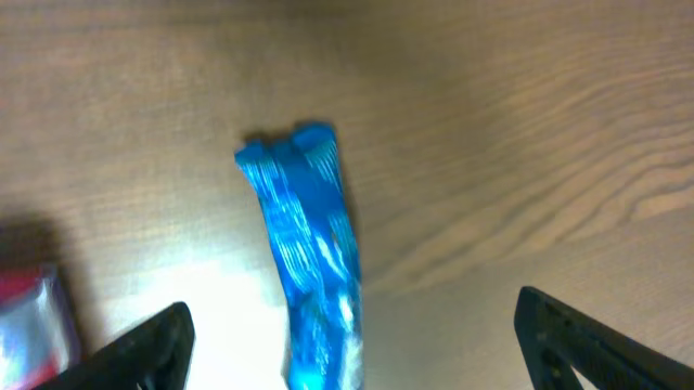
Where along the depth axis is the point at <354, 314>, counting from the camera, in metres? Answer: 0.222 m
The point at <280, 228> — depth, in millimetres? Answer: 205 mm
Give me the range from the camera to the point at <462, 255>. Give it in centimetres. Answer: 26.3 cm
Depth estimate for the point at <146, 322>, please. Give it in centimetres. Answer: 7.7 cm
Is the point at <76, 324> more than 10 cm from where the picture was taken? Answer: Yes
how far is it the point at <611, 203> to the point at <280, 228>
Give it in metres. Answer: 0.275 m
